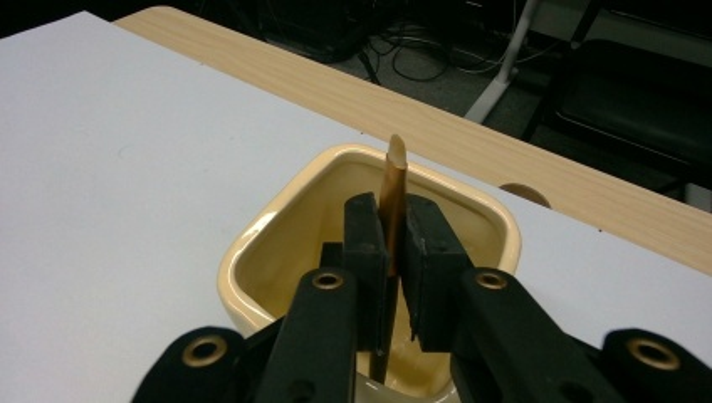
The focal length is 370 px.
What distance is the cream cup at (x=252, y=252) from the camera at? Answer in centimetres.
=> That's 12 centimetres.
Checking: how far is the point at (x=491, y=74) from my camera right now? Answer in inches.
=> Close to 64 inches.
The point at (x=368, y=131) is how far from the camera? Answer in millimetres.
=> The camera is 360 millimetres from the point at (x=368, y=131).
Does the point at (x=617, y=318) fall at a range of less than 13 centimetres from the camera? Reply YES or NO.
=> NO
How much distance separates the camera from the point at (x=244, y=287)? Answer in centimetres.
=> Around 12 centimetres.
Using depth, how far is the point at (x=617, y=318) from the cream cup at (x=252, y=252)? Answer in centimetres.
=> Straight line: 23 centimetres.
